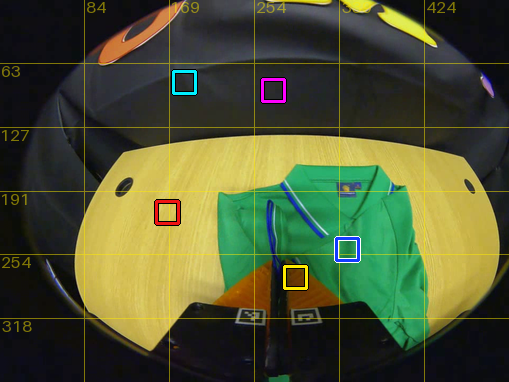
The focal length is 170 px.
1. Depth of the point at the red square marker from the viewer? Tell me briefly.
Maybe 257 mm.
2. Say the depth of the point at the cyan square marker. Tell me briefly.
235 mm.
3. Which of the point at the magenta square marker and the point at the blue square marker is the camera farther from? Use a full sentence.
It would be the point at the magenta square marker.
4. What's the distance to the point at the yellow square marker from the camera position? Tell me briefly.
I'd say 107 mm.
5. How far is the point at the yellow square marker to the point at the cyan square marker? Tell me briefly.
369 mm or so.
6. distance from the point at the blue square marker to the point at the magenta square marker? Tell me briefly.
Roughly 306 mm.
